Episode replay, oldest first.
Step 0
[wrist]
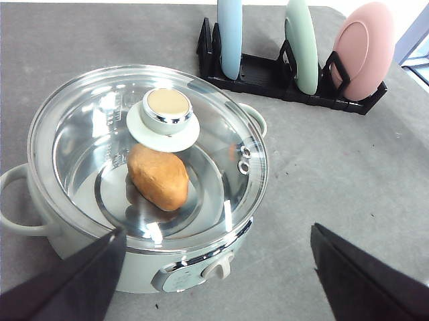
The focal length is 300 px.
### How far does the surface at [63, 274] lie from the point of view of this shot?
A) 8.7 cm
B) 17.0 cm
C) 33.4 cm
A) 8.7 cm

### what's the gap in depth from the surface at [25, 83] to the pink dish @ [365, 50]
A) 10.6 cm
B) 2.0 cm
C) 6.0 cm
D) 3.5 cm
A) 10.6 cm

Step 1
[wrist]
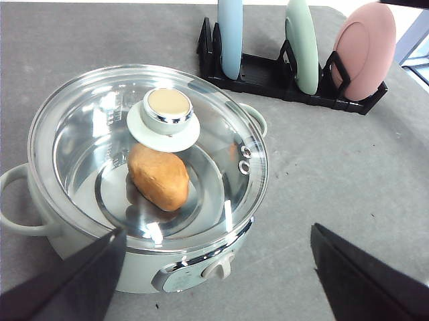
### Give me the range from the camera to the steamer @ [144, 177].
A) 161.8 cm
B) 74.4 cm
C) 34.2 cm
C) 34.2 cm

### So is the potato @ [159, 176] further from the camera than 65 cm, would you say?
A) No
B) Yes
A) No

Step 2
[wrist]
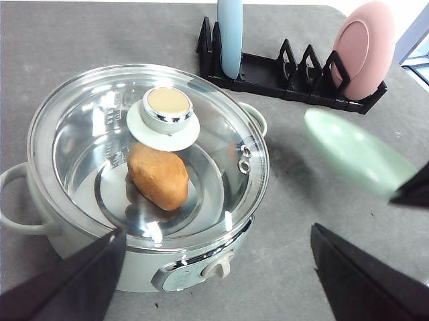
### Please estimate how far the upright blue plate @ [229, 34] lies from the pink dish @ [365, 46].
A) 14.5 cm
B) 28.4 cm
B) 28.4 cm

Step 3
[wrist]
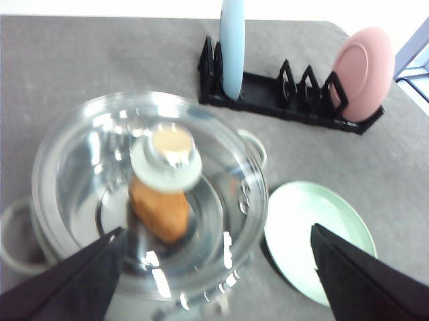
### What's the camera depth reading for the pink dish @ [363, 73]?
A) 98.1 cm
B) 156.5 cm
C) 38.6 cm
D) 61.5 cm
D) 61.5 cm

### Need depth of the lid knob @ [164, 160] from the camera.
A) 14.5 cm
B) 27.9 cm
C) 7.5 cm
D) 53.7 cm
B) 27.9 cm

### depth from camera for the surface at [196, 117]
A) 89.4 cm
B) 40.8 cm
B) 40.8 cm

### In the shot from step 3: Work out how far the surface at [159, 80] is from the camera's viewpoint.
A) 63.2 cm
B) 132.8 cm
A) 63.2 cm

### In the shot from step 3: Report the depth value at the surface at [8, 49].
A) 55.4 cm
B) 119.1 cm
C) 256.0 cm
A) 55.4 cm

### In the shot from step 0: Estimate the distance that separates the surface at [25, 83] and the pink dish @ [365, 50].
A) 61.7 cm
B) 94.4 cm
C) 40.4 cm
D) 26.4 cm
A) 61.7 cm

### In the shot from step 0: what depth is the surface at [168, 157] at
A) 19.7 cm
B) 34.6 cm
B) 34.6 cm

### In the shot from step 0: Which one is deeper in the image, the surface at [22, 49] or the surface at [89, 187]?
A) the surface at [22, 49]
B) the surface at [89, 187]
A) the surface at [22, 49]

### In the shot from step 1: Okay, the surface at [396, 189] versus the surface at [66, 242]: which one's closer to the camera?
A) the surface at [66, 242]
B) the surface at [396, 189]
A) the surface at [66, 242]

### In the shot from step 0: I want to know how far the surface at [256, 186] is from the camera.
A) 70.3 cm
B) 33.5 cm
B) 33.5 cm

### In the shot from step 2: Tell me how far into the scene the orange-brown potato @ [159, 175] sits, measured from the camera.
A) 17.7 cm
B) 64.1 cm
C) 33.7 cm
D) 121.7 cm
C) 33.7 cm

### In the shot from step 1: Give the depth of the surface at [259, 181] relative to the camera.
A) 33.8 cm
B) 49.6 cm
A) 33.8 cm

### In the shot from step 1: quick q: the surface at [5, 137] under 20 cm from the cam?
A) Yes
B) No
B) No

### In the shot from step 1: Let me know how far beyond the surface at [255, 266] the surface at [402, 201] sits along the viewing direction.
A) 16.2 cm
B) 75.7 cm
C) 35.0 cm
A) 16.2 cm

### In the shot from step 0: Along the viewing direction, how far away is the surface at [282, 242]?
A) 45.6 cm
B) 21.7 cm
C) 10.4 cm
A) 45.6 cm

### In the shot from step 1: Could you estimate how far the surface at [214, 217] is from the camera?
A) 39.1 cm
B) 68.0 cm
A) 39.1 cm

